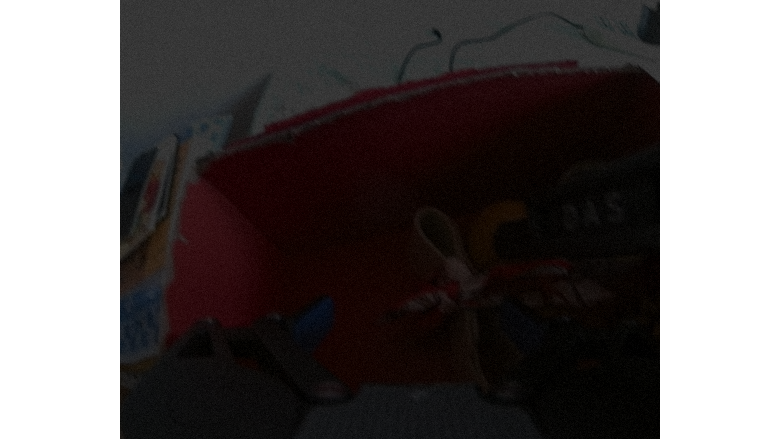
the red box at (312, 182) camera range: 186 millimeters
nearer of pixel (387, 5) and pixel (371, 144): pixel (371, 144)
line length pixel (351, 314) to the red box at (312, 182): 101 millimeters
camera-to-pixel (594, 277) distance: 157 millimeters
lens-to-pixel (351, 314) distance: 220 millimeters
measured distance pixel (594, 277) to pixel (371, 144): 157 millimeters
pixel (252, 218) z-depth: 204 millimeters
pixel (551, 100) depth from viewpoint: 155 millimeters
